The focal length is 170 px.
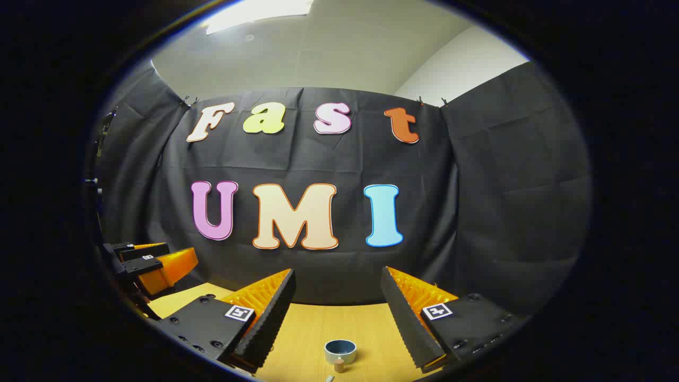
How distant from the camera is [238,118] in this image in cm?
72.4

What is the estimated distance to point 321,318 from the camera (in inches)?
20.38

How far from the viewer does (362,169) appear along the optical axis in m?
0.800

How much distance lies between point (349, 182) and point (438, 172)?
528 millimetres

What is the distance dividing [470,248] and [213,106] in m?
1.719

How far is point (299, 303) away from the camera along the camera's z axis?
2.050ft

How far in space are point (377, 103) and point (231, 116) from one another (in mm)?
923

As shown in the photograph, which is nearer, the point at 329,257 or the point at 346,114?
the point at 329,257

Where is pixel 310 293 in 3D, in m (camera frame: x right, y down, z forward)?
(-0.129, 0.485, 0.629)

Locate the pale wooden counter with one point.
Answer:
[312,324]

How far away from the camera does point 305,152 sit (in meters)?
0.785

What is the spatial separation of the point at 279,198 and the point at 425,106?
1331 mm

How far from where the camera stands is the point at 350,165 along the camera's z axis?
2.623 feet

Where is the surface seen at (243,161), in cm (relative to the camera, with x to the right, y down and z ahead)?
(-44.6, -18.0, 68.8)

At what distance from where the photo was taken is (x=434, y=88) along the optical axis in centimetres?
134.8

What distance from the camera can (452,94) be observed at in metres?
1.091

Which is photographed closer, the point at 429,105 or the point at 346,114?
the point at 346,114

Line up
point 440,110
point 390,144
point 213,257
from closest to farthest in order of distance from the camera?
point 213,257 < point 390,144 < point 440,110
